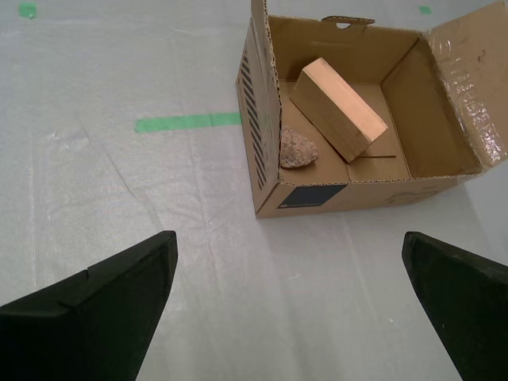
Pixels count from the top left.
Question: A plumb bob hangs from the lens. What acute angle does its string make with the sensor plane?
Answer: 66 degrees

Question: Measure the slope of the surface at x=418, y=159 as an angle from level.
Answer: 89 degrees

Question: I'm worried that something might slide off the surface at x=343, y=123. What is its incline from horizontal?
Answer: 89 degrees

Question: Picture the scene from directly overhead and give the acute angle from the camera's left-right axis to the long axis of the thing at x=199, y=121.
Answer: 13 degrees

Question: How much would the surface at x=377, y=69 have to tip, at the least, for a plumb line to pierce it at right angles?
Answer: 89 degrees

